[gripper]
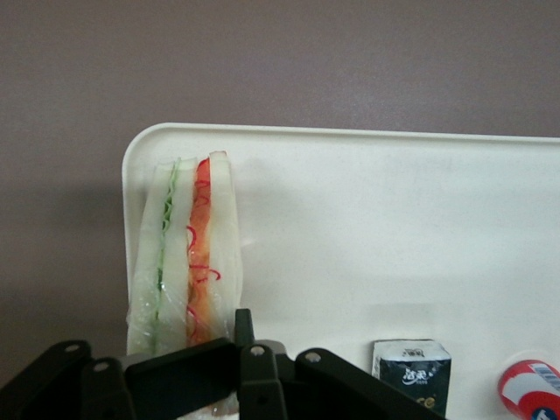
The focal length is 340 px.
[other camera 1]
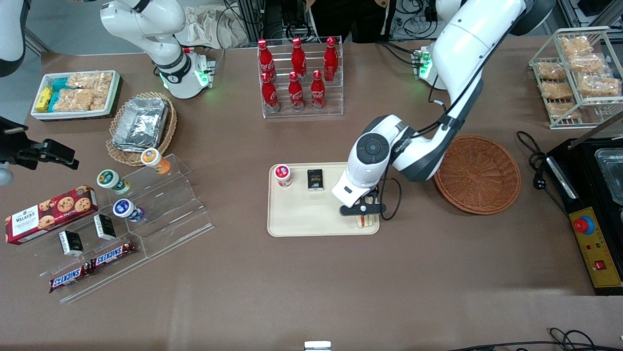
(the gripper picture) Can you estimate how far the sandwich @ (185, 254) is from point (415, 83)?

Somewhere around 198 mm.

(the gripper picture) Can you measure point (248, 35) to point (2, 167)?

About 197 mm.

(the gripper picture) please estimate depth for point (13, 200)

Close to 243 mm.

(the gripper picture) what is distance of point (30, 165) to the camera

240 mm, roughly.

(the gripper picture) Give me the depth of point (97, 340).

The depth is 262 mm.

